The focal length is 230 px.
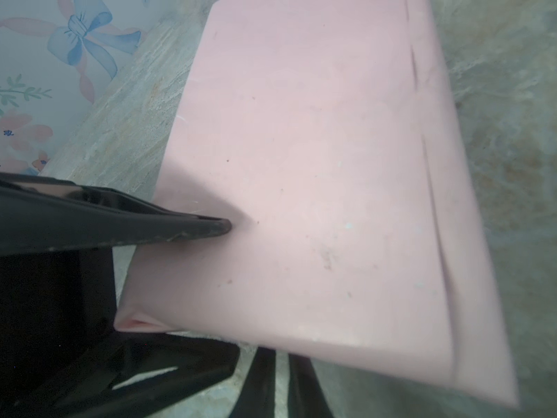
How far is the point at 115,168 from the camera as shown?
33.0cm

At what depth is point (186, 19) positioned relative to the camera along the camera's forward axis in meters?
0.429

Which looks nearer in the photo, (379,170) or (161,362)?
(379,170)

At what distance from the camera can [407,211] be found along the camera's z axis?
2.69 inches

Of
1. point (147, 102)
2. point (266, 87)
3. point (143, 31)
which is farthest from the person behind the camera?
point (143, 31)

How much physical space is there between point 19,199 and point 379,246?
0.104 metres

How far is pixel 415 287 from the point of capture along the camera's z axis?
6.0cm

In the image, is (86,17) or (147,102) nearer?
(147,102)

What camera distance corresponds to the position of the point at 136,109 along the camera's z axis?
0.375 metres

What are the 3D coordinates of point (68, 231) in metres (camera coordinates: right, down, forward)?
(-0.062, 0.006, 0.070)

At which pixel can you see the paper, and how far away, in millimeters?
(308,181), 91 millimeters

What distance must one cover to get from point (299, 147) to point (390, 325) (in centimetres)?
7.0

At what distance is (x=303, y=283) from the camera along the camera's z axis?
0.074 m

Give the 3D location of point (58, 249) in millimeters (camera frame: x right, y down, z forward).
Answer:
(-64, 11, 69)

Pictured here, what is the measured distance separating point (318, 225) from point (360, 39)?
0.086 metres

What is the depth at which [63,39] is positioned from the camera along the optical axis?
46.5cm

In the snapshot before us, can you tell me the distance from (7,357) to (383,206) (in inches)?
5.31

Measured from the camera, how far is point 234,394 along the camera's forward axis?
14.5 centimetres
